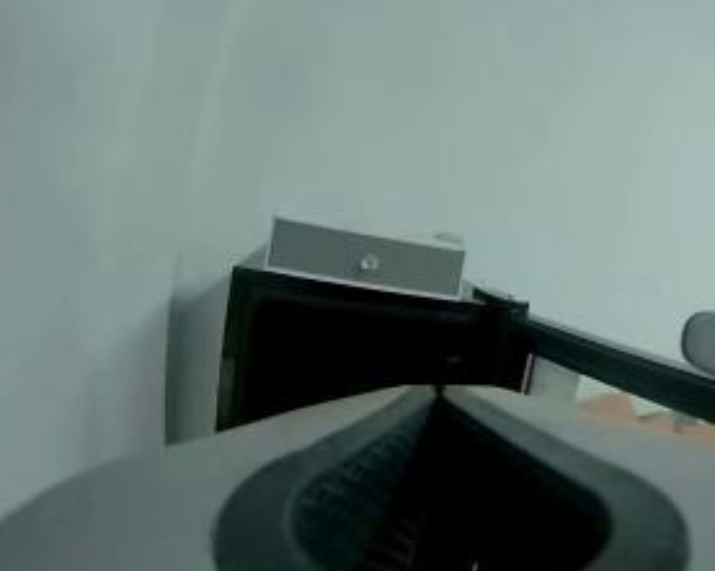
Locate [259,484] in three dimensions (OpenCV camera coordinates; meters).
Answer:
(-0.018, 0.036, 0.071)

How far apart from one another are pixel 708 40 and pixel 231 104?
1428 mm

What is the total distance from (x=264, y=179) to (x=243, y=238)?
0.126 m

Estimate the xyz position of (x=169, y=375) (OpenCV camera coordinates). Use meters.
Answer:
(-0.399, 0.201, 0.831)

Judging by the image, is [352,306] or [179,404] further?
[179,404]

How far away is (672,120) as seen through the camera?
2.643 ft

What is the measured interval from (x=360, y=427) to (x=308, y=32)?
2.710ft

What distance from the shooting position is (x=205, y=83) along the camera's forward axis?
0.683 m

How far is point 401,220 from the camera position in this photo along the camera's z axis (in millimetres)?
805

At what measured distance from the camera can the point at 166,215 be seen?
726mm

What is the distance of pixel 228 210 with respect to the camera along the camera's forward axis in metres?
0.769

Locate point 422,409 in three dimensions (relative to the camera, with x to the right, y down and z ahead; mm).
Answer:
(17, 34, 106)

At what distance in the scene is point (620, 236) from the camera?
2.831 feet

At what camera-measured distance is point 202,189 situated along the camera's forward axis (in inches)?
29.72

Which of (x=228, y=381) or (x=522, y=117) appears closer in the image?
(x=228, y=381)

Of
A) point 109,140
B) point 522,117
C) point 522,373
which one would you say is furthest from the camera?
point 522,117

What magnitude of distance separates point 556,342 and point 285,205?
1.854ft

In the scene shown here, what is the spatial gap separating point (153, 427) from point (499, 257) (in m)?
0.834

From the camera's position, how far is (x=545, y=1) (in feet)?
2.336

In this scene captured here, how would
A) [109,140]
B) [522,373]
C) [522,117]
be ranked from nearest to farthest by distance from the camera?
[522,373] → [109,140] → [522,117]

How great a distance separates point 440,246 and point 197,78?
0.585 meters

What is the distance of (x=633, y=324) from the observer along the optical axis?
0.925 meters

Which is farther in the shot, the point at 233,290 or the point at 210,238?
the point at 210,238
